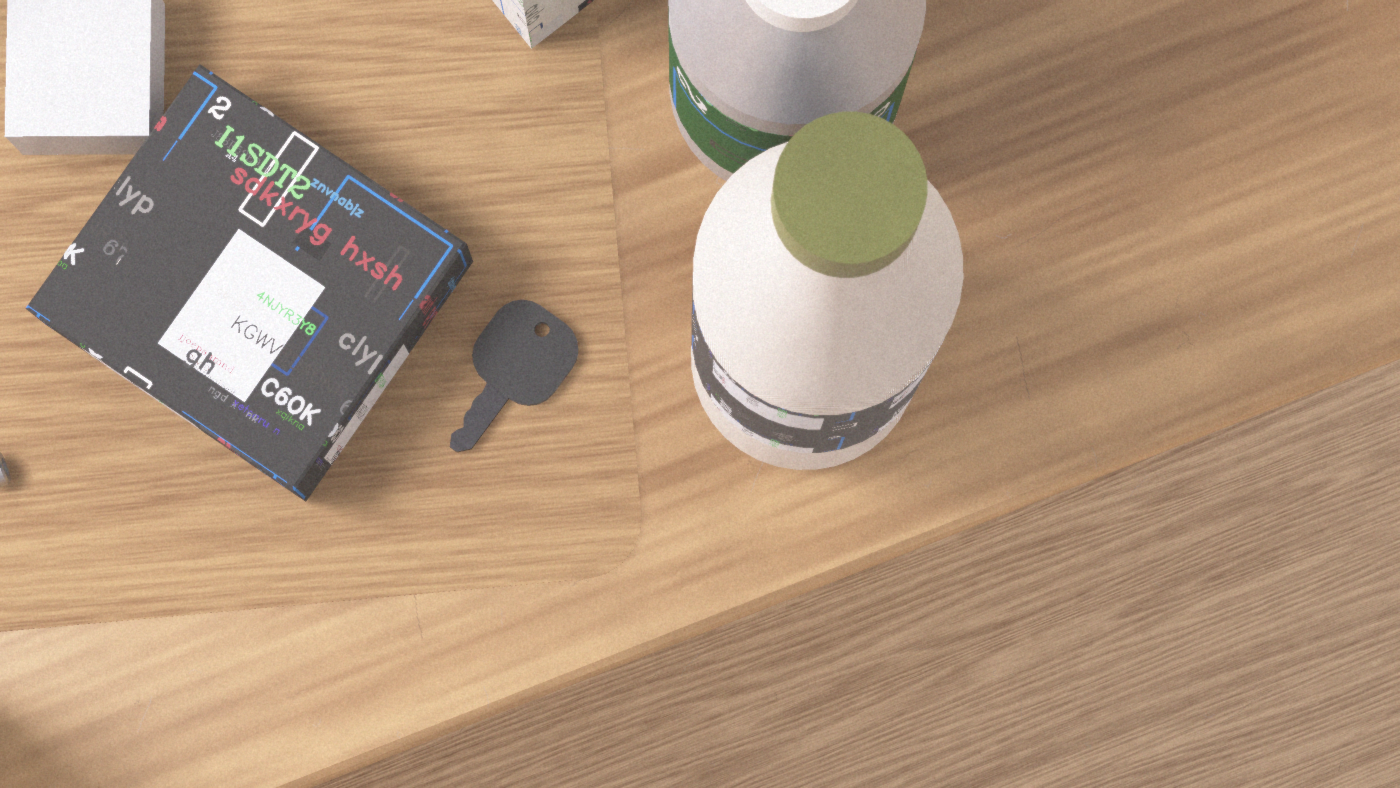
> I'm wondering how far the bottle at 822,292 is from the block at 83,75. (Unit: inches) No need to be exact.
Approx. 10 inches
> Taking depth into account, what's the distance between the key at 516,365 and the box at 252,282, in inches? No need to be exact.
Approx. 3 inches
> Give the 3D distance separating the point at 136,43 and the point at 947,745. (Unit: inches) No need to be exact.
Approx. 37 inches
> Verify: the block at 83,75 has smaller depth from the camera than the bottle at 822,292. Write 1 for yes and 0 for no.
0
> The box at 252,282 — depth, in inches? No need to be exact.
Approx. 33 inches
